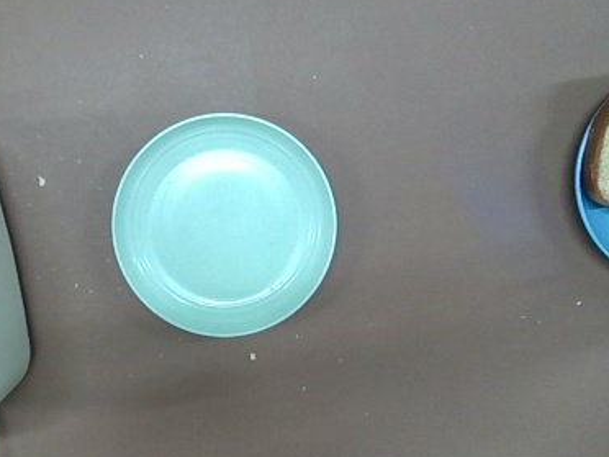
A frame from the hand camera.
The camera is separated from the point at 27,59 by fifty-five centimetres.
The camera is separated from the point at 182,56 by fifty-six centimetres.
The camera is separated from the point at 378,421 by sixty-two centimetres.
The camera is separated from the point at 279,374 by sixty centimetres.
